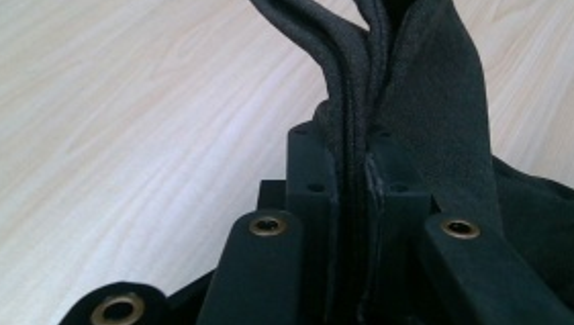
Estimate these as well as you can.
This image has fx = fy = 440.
Distance of point (180,45) from the lens (cm)? Leave out the unit. 32.5
From the viewpoint of this shot, is point (207,231) under 10 cm away? No
Tell me the distance from the viewpoint to point (35,203). [cm] Leave out the unit. 26.5
Please identify which of point (174,101) and point (372,301) is nearest the camera. point (372,301)
Of point (23,21) and point (560,229), which is a longer way from the camera? point (23,21)
I want to know how far point (372,301) is from point (174,101). [cm] Leave out the unit. 24.4
